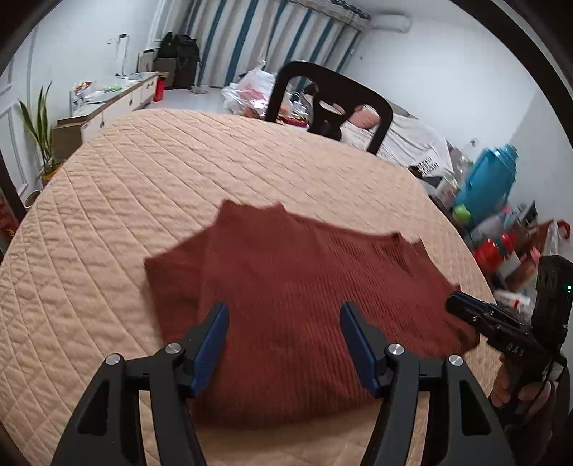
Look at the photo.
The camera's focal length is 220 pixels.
the black chair seen at (330, 104) distance from lens: 0.55m
further back: the rust-red ribbed knit garment seen at (297, 287) or the spot at pixel (420, 129): The spot at pixel (420, 129)
the spot at pixel (182, 70) camera distance: 2.31m
the peach quilted table cover seen at (179, 172) camera range: 0.24m
